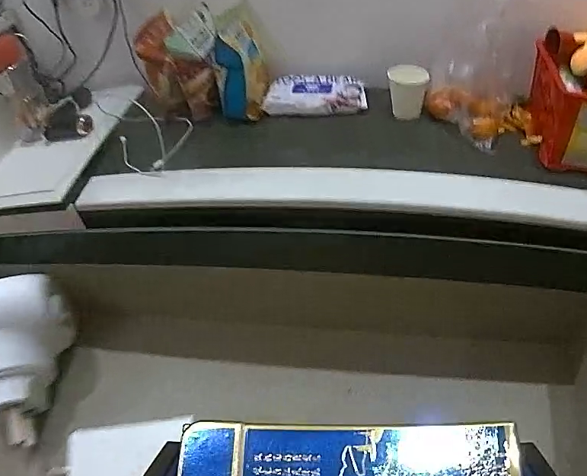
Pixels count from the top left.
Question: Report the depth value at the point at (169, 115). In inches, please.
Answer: Somewhere near 37.5 inches.

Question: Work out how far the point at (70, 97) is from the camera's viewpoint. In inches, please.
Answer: About 38.3 inches.

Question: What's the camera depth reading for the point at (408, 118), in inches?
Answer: The depth is 33.4 inches.

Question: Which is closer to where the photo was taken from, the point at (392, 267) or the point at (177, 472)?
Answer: The point at (177, 472) is nearer.

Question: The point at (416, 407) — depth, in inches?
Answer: Around 6.2 inches.

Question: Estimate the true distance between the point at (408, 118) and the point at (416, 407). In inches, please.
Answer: It's about 30.2 inches.

